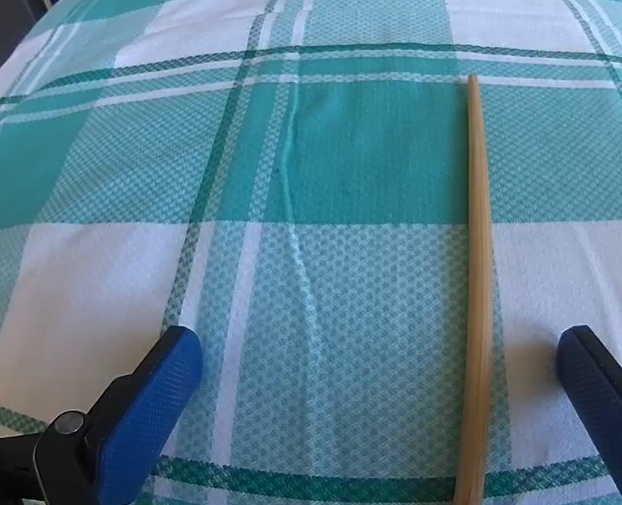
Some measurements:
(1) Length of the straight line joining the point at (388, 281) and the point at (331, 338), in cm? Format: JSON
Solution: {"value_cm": 2.3}
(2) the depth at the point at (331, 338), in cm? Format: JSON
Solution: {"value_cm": 11.6}
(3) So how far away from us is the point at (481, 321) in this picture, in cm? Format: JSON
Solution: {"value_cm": 11.0}
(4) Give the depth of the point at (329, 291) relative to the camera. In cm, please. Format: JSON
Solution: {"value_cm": 12.3}
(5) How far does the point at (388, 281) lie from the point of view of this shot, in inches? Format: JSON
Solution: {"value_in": 4.8}
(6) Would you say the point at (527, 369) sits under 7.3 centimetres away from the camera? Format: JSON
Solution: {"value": false}
